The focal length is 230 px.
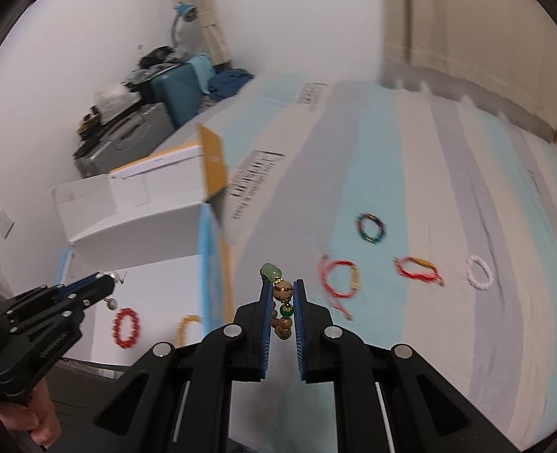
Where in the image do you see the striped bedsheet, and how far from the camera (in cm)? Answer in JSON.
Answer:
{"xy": [427, 323], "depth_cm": 27.4}

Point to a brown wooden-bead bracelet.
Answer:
[283, 291]

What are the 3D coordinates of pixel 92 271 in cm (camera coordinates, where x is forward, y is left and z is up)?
(38.1, 42.4, -9.8)

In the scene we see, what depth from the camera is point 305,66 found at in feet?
3.182

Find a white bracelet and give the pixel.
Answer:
(479, 272)

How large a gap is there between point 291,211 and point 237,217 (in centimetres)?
11.1

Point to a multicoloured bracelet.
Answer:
(370, 228)

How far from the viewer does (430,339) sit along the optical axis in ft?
0.845

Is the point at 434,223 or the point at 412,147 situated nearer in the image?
the point at 434,223

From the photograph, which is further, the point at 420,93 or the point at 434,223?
the point at 420,93

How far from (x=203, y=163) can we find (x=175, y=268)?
20.8 cm

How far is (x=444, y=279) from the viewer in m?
0.313

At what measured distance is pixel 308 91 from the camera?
2.870 ft

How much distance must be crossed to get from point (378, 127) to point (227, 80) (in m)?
0.809

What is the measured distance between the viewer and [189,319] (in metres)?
0.333

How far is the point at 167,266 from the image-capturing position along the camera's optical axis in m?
0.406

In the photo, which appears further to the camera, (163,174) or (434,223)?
(163,174)

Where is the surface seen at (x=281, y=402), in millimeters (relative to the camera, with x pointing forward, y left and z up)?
(244, -2, -241)

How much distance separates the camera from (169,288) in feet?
1.227

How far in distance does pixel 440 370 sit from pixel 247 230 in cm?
42.5

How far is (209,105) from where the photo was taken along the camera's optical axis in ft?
3.277
